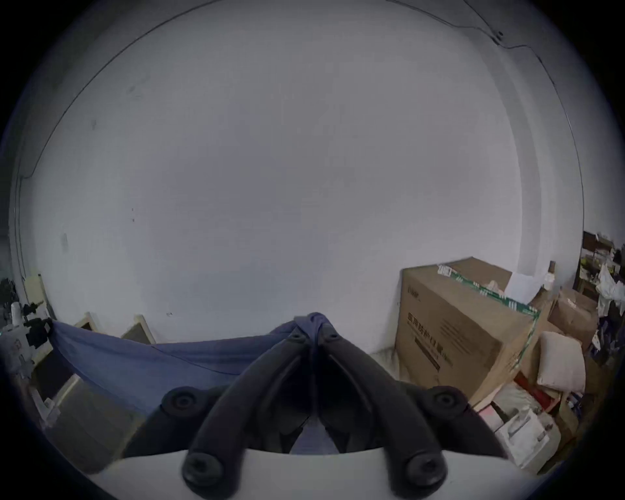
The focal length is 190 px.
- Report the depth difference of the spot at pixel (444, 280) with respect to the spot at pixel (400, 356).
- About -185 mm
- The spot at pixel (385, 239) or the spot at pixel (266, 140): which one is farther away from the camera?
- The spot at pixel (385, 239)
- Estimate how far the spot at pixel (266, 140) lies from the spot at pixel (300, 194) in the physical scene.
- About 271 mm
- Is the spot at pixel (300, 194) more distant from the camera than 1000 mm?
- No
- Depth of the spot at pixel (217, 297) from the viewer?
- About 781 mm
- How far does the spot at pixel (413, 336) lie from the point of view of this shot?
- About 743 mm
